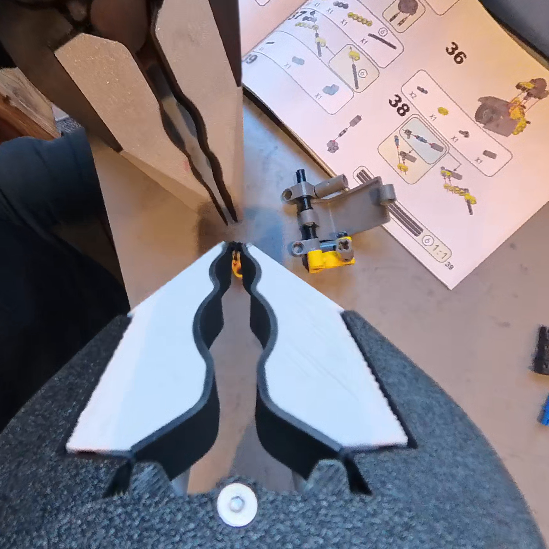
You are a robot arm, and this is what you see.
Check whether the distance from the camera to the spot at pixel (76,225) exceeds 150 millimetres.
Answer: yep
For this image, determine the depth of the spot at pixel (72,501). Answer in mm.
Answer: The depth is 51 millimetres.
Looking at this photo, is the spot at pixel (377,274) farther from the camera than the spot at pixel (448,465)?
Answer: yep
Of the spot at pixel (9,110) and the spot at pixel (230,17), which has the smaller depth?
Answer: The spot at pixel (230,17).
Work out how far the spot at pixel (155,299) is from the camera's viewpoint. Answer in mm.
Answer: Roughly 99 millimetres.
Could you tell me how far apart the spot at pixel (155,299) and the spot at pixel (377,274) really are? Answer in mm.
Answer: 135 millimetres
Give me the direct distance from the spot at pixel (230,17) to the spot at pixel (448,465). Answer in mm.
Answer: Close to 165 millimetres.
